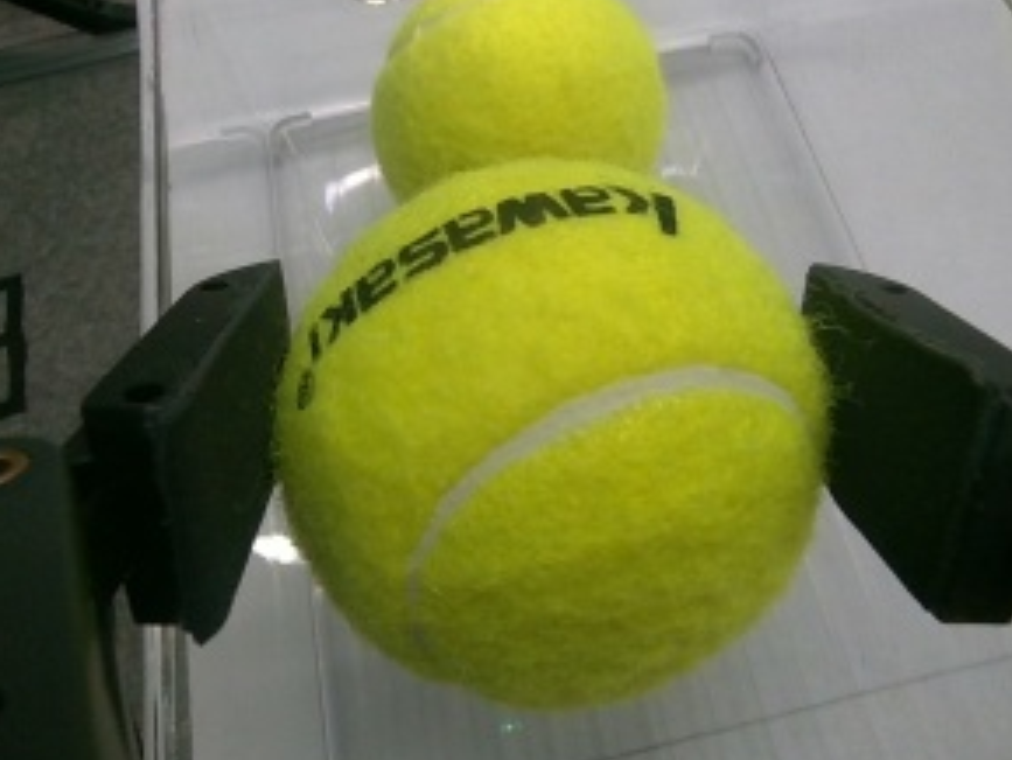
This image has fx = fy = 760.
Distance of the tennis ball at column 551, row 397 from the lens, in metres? ~0.076 m
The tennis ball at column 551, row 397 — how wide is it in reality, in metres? ~0.067 m
